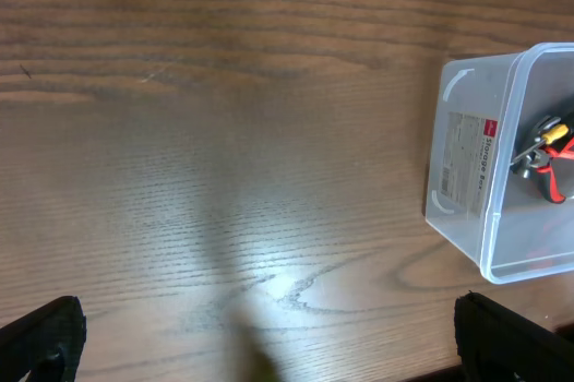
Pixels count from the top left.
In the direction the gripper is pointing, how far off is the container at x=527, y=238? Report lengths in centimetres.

Roughly 28.0 cm

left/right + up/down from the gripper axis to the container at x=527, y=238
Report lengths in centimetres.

Right by 29.1 cm and down by 16.9 cm

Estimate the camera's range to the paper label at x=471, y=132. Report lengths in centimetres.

Roughly 28.6 cm

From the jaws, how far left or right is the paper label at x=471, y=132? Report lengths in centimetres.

Right by 15.3 cm

